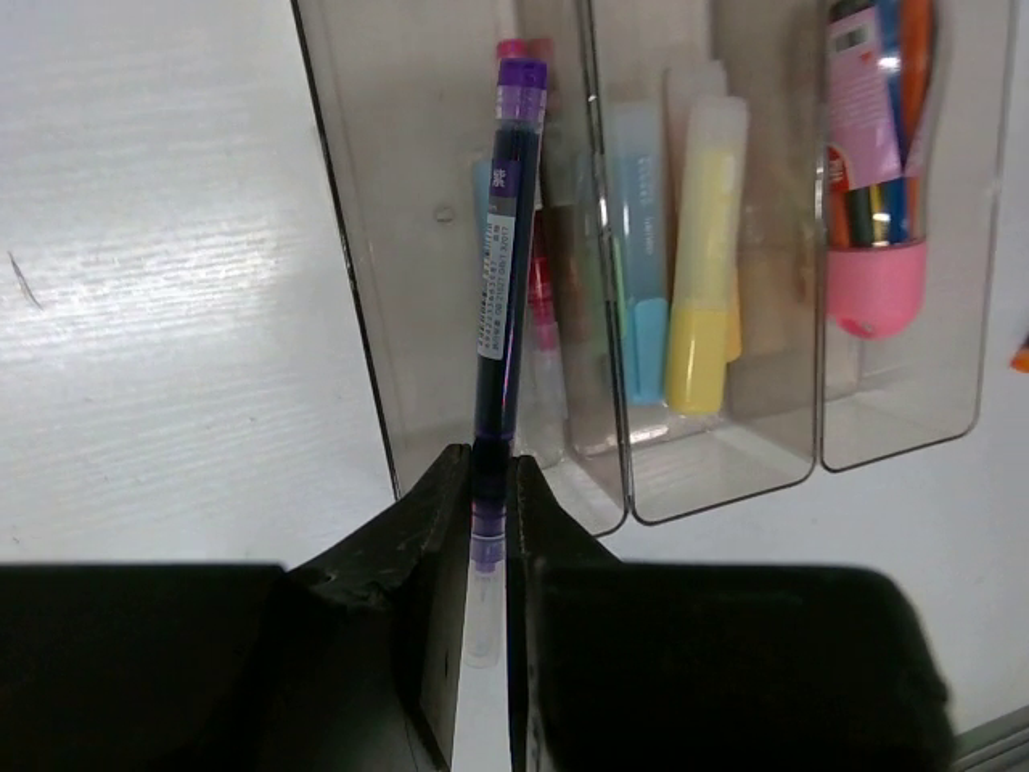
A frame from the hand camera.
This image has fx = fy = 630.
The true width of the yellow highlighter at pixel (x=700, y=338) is 22 mm.
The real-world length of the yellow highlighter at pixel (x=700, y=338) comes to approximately 117 mm.
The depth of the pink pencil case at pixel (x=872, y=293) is 253 mm.
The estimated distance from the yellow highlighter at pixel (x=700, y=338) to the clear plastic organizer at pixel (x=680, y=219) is 45 mm.
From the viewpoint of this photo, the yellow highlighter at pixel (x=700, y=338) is 240 mm away.
